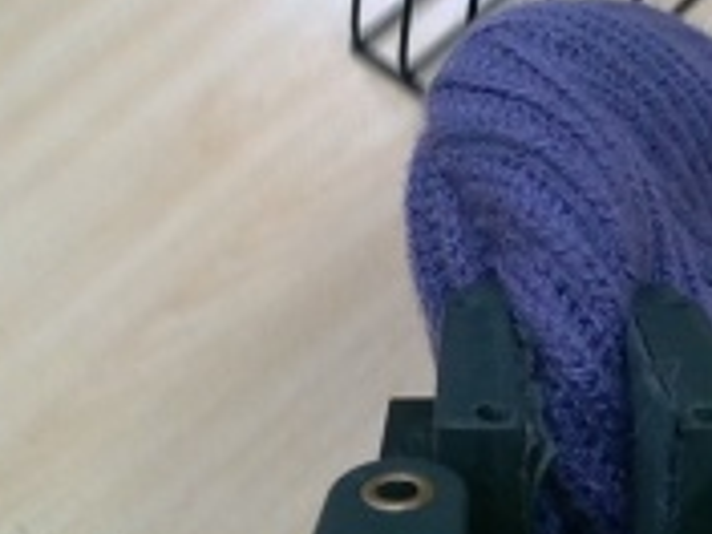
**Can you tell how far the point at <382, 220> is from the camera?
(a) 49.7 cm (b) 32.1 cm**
(b)

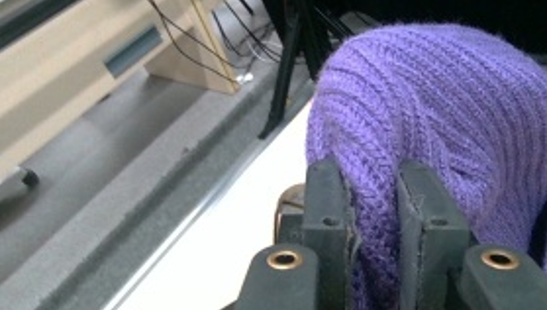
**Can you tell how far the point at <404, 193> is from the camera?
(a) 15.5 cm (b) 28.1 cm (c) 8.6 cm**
(c)

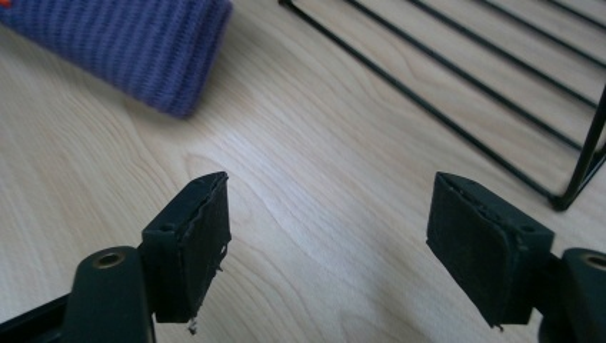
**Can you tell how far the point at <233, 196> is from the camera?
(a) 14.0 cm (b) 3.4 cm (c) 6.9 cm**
(a)

